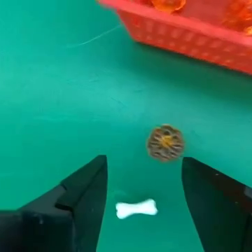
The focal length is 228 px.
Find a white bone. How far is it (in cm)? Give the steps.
Position in the image: (136, 208)
Edge pixels: (116, 211), (156, 206)
Size in the image = √((156 - 116)² + (211 - 206)²) = 40 px
True size ≈ 2.6 cm
Distance = focal length × true size / size in the image = 228 × 2.6 / 40 = 14.8 cm
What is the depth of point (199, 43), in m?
0.118
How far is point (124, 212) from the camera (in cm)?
14.6
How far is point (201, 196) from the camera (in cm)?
8.4
